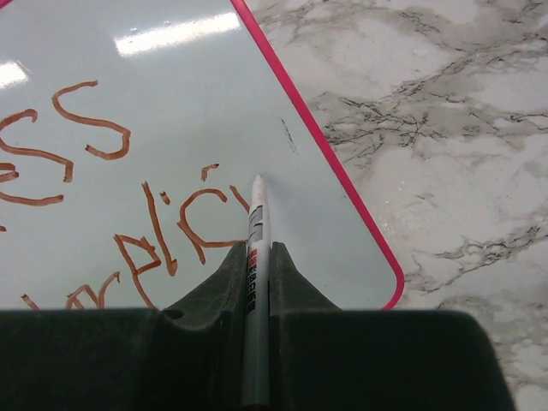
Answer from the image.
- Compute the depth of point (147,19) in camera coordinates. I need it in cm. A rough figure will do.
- Around 15 cm
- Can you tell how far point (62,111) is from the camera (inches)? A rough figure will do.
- Around 6 in
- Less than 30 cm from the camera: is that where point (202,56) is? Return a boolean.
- True
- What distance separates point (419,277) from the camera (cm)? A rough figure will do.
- Around 27 cm
